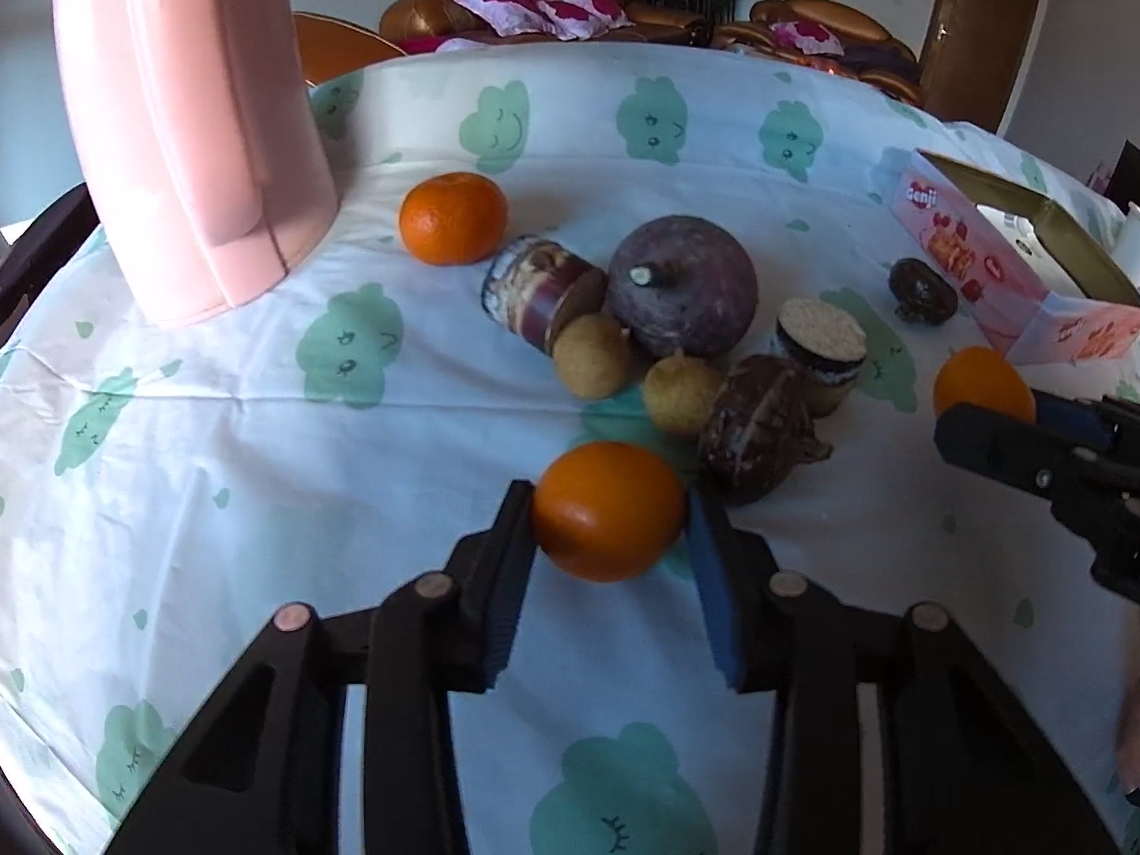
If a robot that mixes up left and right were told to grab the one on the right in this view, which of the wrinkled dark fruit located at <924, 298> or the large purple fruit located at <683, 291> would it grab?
the large purple fruit

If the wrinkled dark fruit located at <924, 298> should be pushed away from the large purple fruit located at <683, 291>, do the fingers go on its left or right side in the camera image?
left

